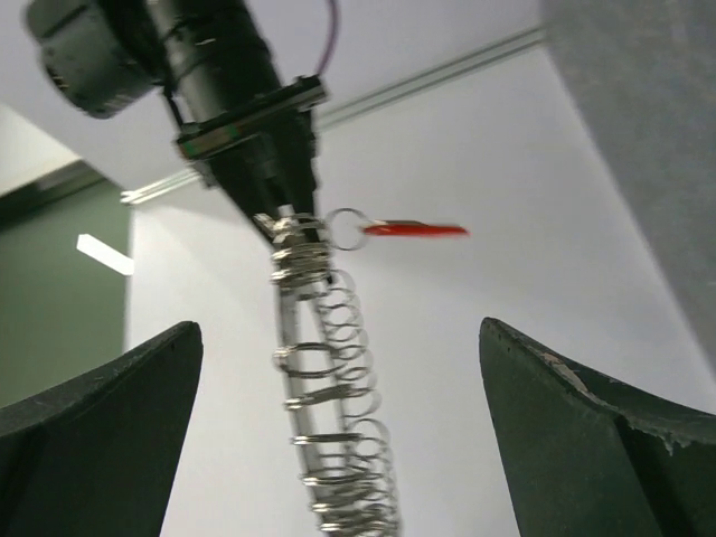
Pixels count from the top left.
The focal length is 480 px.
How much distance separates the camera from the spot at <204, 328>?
It's 91cm away.
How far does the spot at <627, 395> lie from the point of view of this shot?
About 9cm.
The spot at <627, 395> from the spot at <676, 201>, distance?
I'd say 54cm.
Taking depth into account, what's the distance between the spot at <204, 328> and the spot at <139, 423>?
approx 85cm
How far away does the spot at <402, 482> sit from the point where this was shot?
It's 69cm away.
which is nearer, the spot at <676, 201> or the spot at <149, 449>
That would be the spot at <149, 449>.
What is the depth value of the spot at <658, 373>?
63cm, roughly.
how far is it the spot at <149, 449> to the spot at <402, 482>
I get 65cm.
